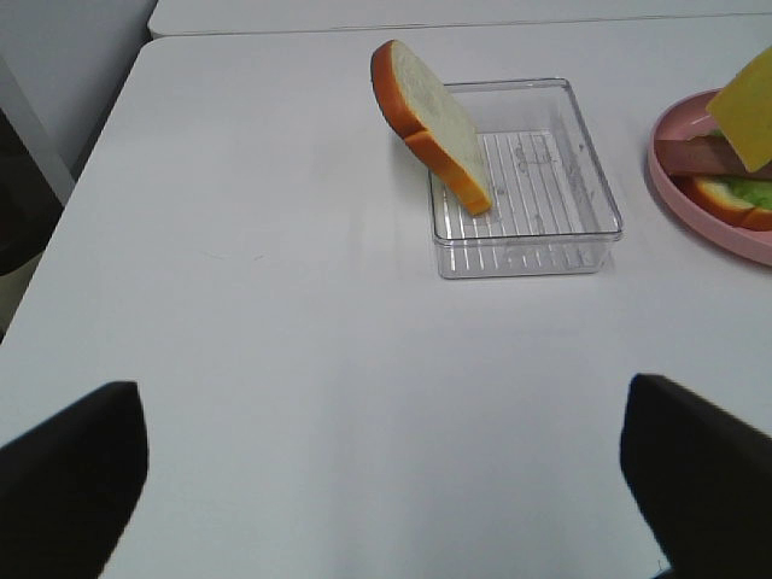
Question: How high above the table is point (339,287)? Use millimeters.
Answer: It's 0 mm up.

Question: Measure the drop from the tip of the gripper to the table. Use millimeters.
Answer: The tips are 242 mm up.

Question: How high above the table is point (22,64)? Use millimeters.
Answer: It's 85 mm up.

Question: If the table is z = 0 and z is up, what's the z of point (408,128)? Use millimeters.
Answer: It's 92 mm up.

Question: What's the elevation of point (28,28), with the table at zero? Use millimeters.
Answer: It's 102 mm up.

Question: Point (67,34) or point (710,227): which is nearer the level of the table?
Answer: Point (710,227) is lower.

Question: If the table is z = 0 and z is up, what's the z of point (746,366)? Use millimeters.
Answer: It's 0 mm up.

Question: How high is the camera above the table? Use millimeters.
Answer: The camera is at 355 mm.

